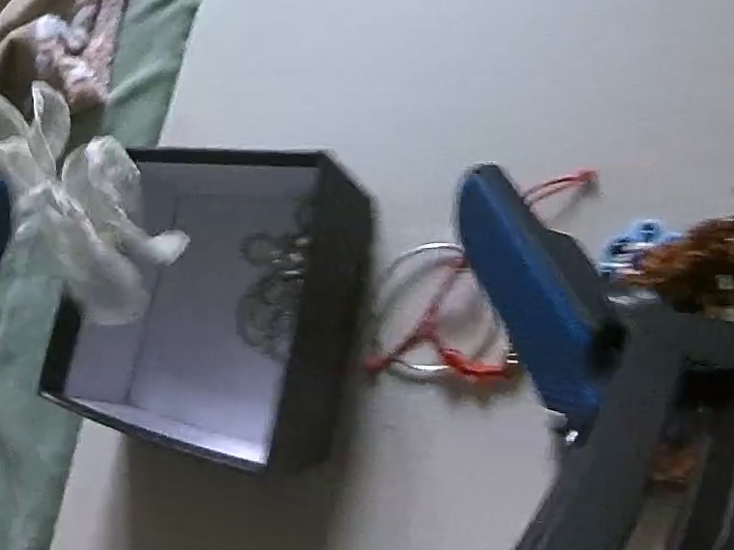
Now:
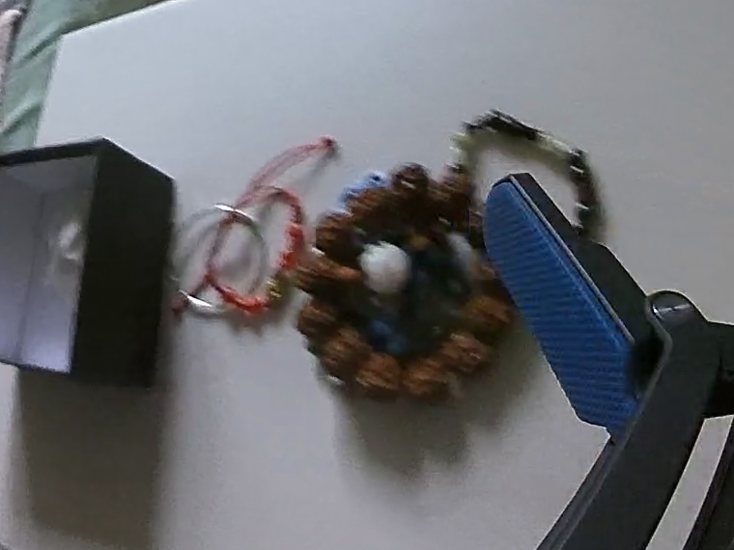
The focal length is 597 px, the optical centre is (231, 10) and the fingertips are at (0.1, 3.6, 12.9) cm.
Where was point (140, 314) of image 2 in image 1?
[333, 372]
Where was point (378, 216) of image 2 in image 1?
[681, 281]
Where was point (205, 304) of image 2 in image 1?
[417, 365]
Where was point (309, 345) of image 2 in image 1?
[557, 425]
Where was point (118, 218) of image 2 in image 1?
[329, 251]
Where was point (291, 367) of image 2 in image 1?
[523, 448]
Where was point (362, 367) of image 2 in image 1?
[657, 460]
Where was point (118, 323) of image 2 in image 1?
[315, 386]
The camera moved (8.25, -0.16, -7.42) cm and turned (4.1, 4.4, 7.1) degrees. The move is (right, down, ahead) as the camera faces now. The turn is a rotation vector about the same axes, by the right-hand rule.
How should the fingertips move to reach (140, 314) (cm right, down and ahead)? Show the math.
Match in image 1: (333, 372)
Lens distortion: too large to triangulate
Depth ≈ 25.2 cm
Right of the camera ≈ -4.3 cm
Down from the camera ≈ 14.2 cm
Offset = (right, down, depth) - fingertips = (-4.3, 14.2, 25.2) - (0.1, 3.6, 12.9) = (-4.4, 10.6, 12.3) cm
If I closed now, would that point be between the fingertips? no
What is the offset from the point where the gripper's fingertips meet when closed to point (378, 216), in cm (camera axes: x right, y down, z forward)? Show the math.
Match in image 1: (681, 281)
Lens distortion: too large to triangulate
Depth ≈ 20.8 cm
Right of the camera ≈ 5.5 cm
Down from the camera ≈ 7.7 cm
Offset = (right, down, depth) - fingertips = (5.5, 7.7, 20.8) - (0.1, 3.6, 12.9) = (5.4, 4.1, 7.9) cm
If I closed now, would that point be between the fingertips? no
